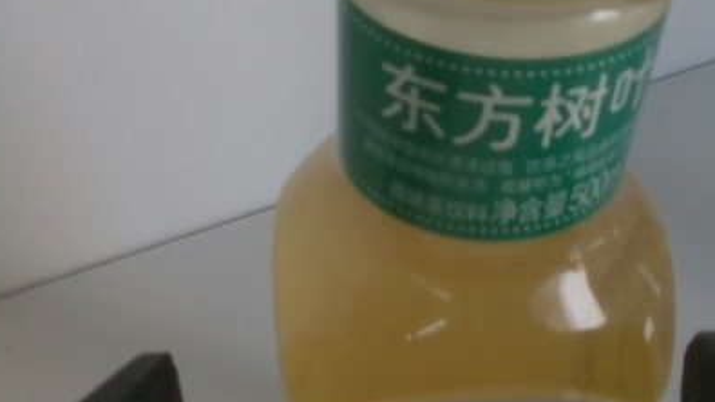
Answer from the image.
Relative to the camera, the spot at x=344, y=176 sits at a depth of 13.7 inches.
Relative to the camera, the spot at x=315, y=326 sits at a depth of 11.0 inches.
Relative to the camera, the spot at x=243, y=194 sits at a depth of 13.0 inches.
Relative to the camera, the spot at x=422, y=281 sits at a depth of 11.6 inches.
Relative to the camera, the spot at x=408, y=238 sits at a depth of 12.3 inches.
